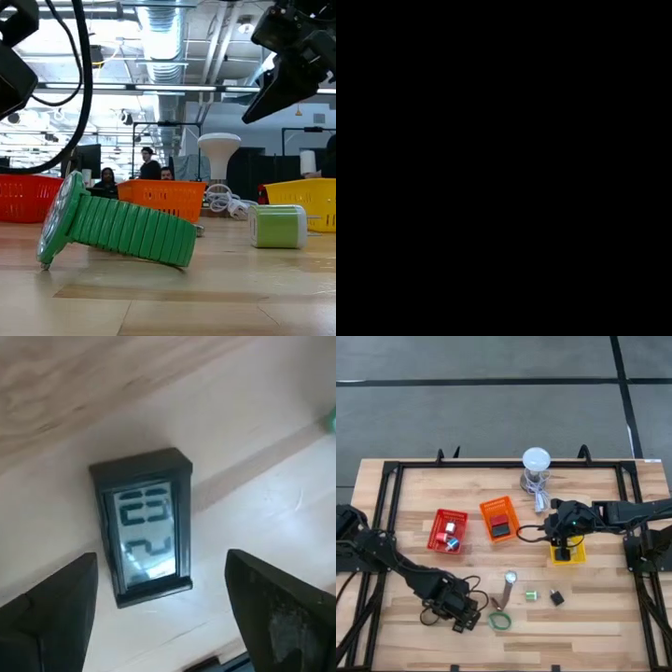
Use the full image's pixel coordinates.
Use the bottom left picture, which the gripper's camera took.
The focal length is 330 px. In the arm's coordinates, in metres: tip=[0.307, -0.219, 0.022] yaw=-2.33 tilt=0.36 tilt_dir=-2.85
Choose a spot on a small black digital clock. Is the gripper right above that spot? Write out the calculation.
Small black digital clock: pixel (144, 538)
Spot straight below the gripper: (143, 529)
Offset right in the picture ≈ 0.001 m
Offset up in the picture ≈ -0.005 m
Picture right, in the arm's axes = (cos(yaw), sin(yaw)) = (cos(-2.33), sin(-2.33)) = (-0.688, -0.725)
Picture up, in the arm's axes = (-sin(yaw), cos(yaw)) = (0.725, -0.688)
Move = offset right * picture right + offset up * picture up = 0.001 * (-0.688, -0.725) + (-0.005) * (0.725, -0.688) = (-0.004, 0.003) m
Goal = tip + move = (0.307, -0.219) + (-0.004, 0.003) = (0.303, -0.216) m
Length of the move = sqrt((-0.004)^2 + 0.003^2) = 0.005 m
Lined up (within 0.02 m)? 0.005 < 0.02, so yes
